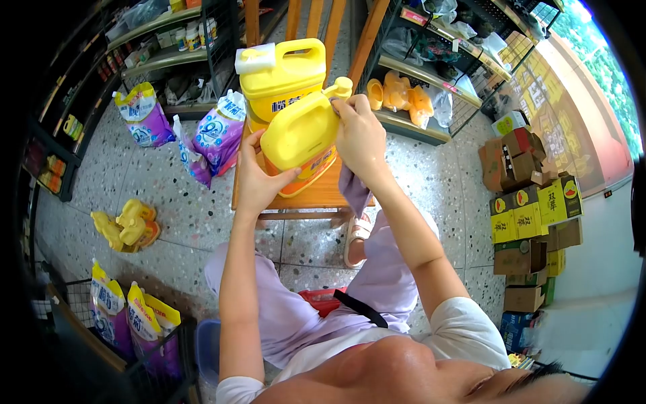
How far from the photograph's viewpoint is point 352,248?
0.862 meters

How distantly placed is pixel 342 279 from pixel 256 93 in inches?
31.29

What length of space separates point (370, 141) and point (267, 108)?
0.794ft

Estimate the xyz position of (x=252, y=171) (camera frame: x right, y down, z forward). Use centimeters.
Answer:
(-12.4, -5.2, 30.1)

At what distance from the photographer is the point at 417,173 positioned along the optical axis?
1.112 m

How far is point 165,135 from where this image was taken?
802mm

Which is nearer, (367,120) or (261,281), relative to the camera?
(367,120)

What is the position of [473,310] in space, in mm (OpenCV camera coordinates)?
(185, 139, 198)

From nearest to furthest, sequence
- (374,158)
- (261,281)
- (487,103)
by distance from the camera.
(374,158) → (261,281) → (487,103)

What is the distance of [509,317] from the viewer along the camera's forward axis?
39.46 inches

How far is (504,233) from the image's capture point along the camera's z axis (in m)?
1.062

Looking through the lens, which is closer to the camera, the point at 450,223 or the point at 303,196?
the point at 303,196

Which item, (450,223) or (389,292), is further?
(450,223)

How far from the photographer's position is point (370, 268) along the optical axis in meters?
0.577

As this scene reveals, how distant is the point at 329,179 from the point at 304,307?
34.4 centimetres

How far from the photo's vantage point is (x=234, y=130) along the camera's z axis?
73.6 centimetres

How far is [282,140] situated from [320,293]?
72.9 centimetres

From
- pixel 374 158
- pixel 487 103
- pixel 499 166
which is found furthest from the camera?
pixel 487 103

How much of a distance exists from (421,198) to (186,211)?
1.214 m

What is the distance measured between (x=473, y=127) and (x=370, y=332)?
76.09 inches

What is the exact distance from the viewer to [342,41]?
129.5cm

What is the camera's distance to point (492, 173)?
3.889 ft

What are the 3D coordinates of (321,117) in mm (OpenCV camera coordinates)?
(-17, -138, 305)
